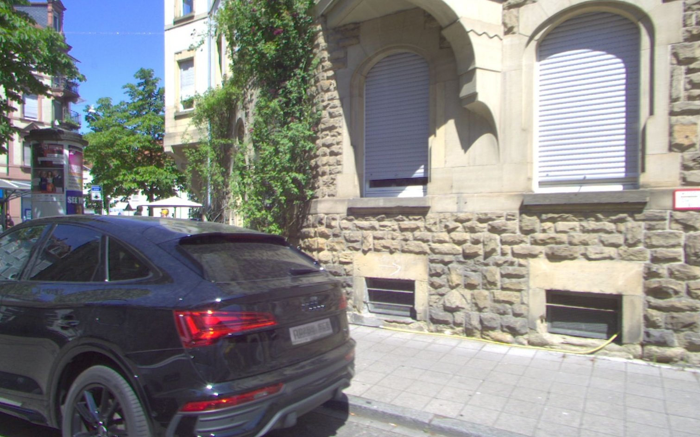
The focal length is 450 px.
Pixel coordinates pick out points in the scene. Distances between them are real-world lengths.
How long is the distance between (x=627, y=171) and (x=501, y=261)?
1699 millimetres

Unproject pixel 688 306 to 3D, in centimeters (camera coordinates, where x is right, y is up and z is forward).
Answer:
(346, -87, 458)

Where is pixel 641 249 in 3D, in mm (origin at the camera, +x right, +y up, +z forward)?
(3126, -324, 4820)

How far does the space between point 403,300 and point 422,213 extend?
49.4 inches

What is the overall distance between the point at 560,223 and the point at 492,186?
0.91m

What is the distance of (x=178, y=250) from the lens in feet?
9.37

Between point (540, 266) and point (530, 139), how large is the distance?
1.49 meters

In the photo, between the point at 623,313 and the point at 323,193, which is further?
the point at 323,193

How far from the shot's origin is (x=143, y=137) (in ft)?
79.7

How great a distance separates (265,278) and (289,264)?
502 mm

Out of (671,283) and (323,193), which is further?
(323,193)

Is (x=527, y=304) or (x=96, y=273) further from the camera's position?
(x=527, y=304)

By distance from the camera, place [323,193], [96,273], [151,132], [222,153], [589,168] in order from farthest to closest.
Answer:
[151,132] > [222,153] > [323,193] > [589,168] > [96,273]

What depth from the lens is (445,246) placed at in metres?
5.95

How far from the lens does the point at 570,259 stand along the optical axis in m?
5.19

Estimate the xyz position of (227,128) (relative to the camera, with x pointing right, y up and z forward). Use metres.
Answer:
(-3.73, 2.64, 14.01)

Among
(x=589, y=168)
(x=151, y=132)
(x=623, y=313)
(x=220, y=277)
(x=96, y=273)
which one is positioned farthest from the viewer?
(x=151, y=132)

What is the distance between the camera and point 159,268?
8.78 feet

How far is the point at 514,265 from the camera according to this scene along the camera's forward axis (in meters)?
5.49

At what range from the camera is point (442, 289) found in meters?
5.99

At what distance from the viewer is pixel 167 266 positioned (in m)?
2.61

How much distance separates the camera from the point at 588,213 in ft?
16.8

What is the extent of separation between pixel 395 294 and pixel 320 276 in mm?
3374
